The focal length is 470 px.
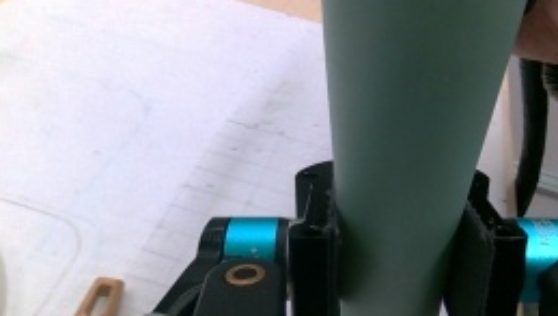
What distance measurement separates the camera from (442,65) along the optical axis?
0.059 m

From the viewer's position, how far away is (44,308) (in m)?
0.278

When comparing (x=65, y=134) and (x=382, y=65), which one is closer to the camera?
(x=382, y=65)

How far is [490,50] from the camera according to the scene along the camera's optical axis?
58mm

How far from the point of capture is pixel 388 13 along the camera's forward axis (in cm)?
5.6

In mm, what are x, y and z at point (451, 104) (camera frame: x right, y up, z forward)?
(24, 8, 63)

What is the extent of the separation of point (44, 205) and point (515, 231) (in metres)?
0.321

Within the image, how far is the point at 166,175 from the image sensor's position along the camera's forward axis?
1.166 ft

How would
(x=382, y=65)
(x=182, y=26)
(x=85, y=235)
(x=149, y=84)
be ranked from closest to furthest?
(x=382, y=65) < (x=85, y=235) < (x=149, y=84) < (x=182, y=26)

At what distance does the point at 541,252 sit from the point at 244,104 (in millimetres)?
360

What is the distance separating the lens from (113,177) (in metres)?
0.351

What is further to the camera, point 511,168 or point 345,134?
point 511,168

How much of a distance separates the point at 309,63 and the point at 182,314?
424mm

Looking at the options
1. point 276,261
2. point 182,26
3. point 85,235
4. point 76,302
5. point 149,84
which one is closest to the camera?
point 276,261

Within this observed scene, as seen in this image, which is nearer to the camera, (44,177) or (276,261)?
(276,261)

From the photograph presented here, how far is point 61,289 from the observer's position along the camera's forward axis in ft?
0.942

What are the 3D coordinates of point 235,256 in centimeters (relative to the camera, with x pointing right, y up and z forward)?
(-0.7, -1.7, 8.3)

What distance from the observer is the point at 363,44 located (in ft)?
0.200

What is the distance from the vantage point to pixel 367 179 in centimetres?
7.5

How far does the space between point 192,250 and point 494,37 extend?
0.277 metres

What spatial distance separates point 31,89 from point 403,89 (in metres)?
0.412

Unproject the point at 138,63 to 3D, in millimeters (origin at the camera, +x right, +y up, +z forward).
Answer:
(-125, 86, 449)

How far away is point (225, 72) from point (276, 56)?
5.8 cm
